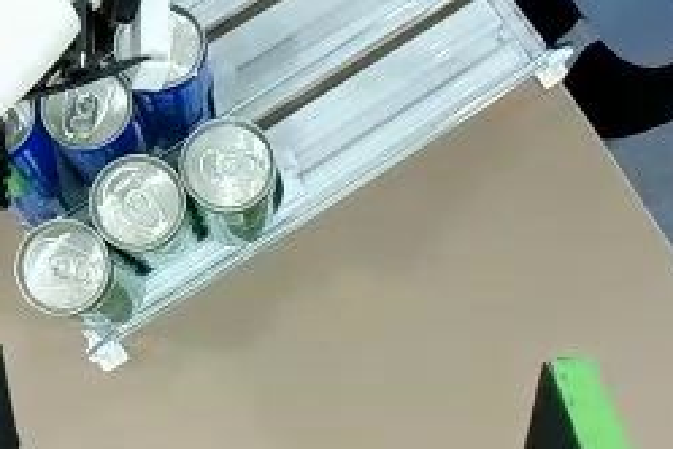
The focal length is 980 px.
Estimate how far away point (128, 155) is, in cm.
52.1
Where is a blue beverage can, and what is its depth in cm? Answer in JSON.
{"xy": [87, 120], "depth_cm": 53.2}
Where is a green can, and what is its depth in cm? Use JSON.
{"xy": [233, 182], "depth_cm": 51.8}
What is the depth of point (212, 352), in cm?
63.1
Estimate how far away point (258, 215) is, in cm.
54.3
